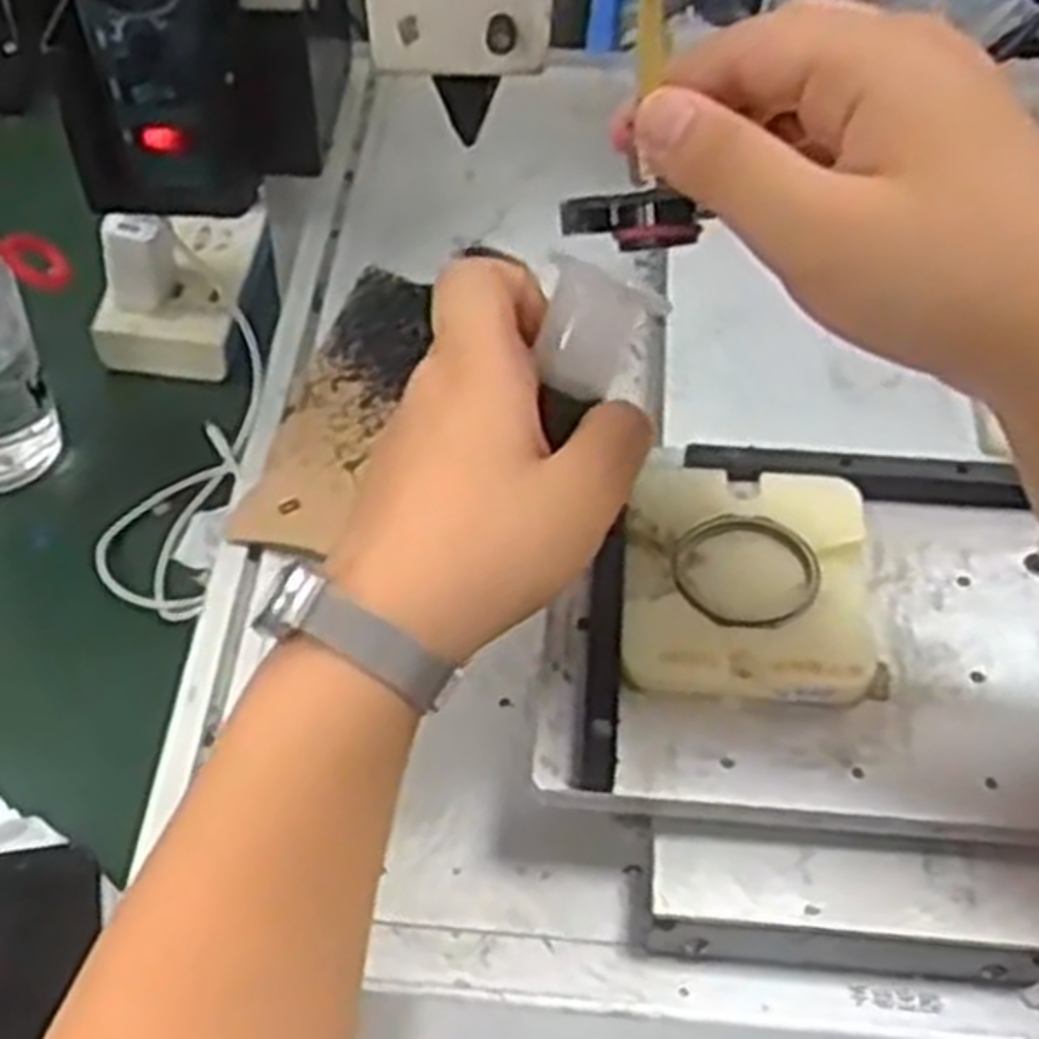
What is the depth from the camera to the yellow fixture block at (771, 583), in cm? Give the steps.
Edges: (624, 583), (873, 583)
True size parallel to the image plane ≈ 8.2 cm
Size in pixels = 873 - 624 = 249 px
Focal length ≈ 1320 px
Depth = focal length × true size / size in pixels = 1320 × 8.2 / 249 = 43.5 cm
